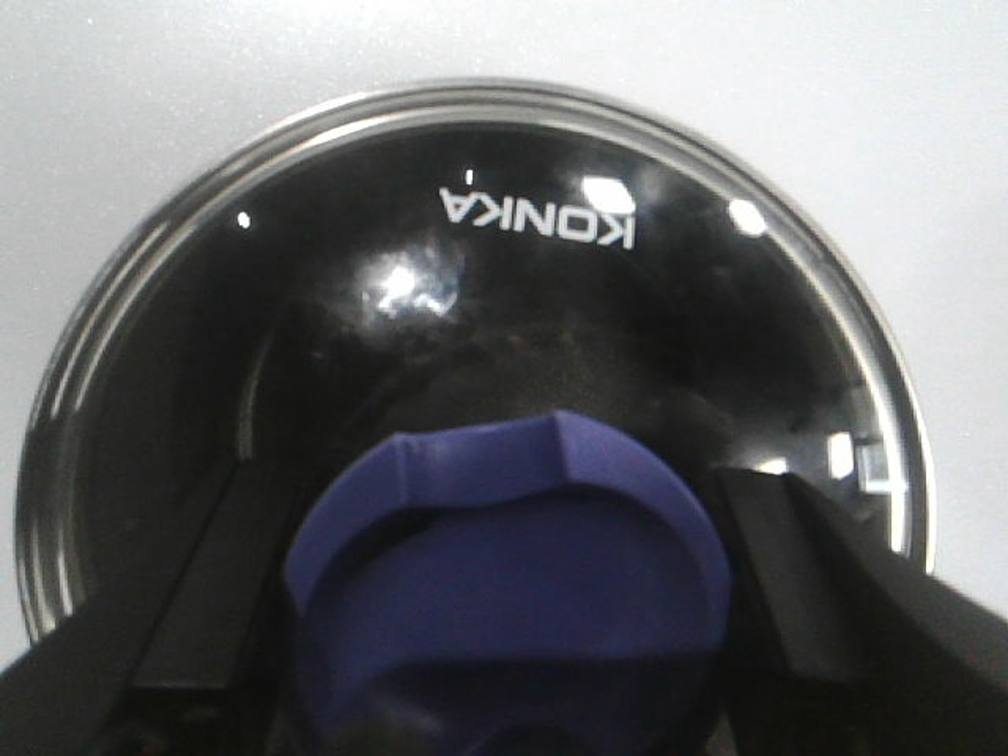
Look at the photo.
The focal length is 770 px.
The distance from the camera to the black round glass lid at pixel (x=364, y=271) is 14.7 cm.
